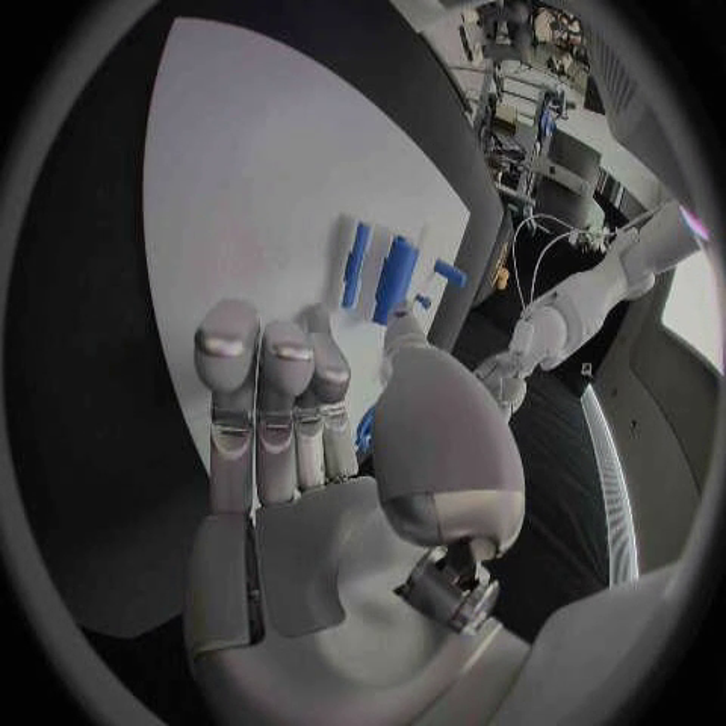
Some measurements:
Along the camera's viewing axis, the spot at pixel (416, 182) is 15 centimeters out.
Seen from the camera, the spot at pixel (285, 192) lies at a depth of 9 centimeters.
Of the two, the spot at pixel (204, 472) and the spot at pixel (221, 220), the farther is the spot at pixel (204, 472).
Measured point to point, the spot at pixel (416, 182) and the spot at pixel (468, 291) are 44 centimeters apart.
The spot at pixel (448, 313) sits 44 centimeters from the camera.
In this image, the spot at pixel (468, 291) is behind the spot at pixel (404, 215) by roughly 34 centimeters.
